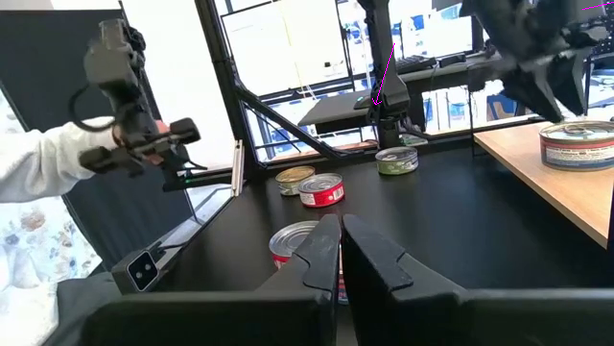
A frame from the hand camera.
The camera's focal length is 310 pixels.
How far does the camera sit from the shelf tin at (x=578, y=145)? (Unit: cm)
38.5
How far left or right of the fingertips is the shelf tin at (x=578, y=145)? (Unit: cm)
right 31.5
